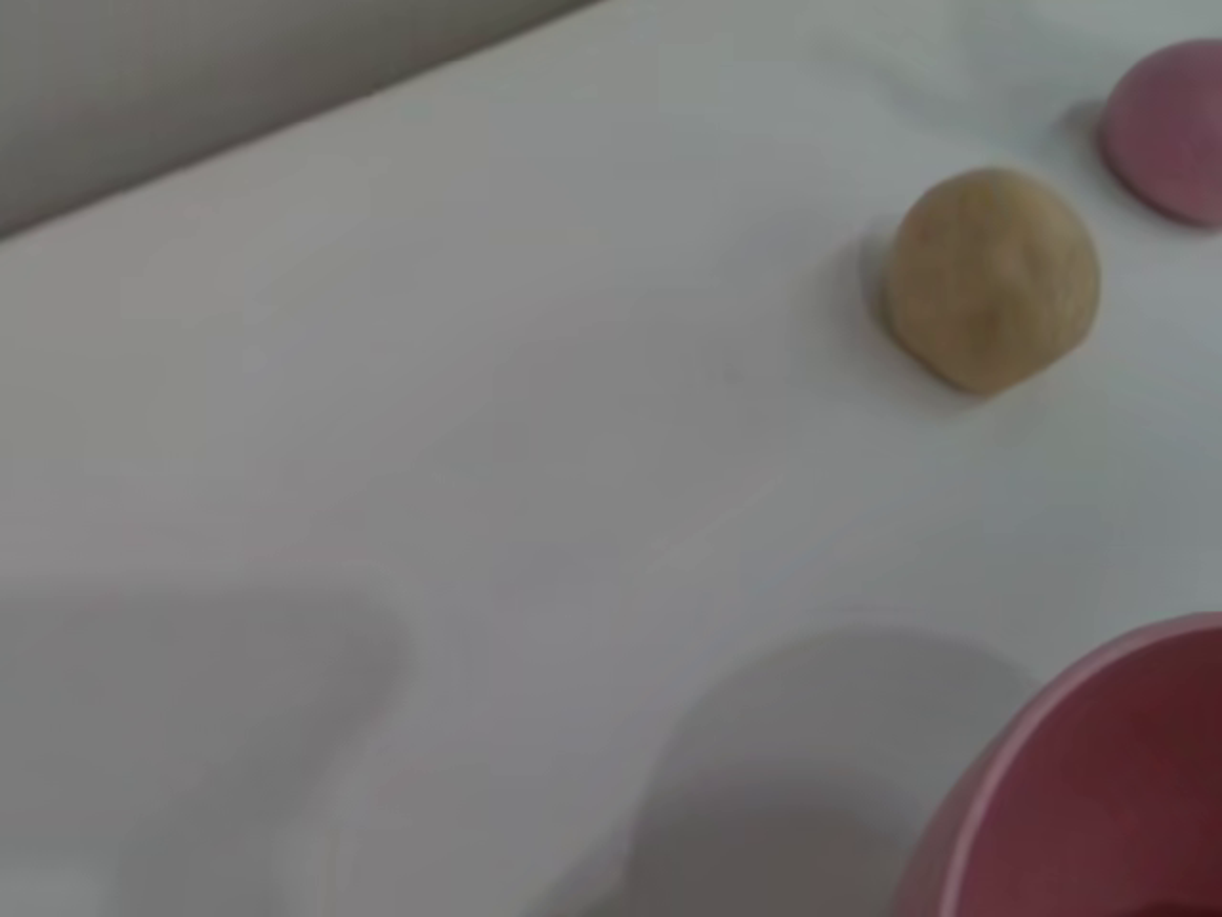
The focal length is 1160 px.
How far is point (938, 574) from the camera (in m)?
0.318
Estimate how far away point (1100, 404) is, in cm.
36.5
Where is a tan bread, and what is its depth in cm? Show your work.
Location: (995, 262)
Opposite edges: (915, 205), (1065, 355)
Size in the image = √((1065 − 915)² + (355 − 205)²) = 212 px
Real size ≈ 6.1 cm
Depth = focal length × real size ÷ size in the image = 1160 × 6.1 ÷ 212 = 33.4 cm
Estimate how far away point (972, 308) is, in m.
0.332
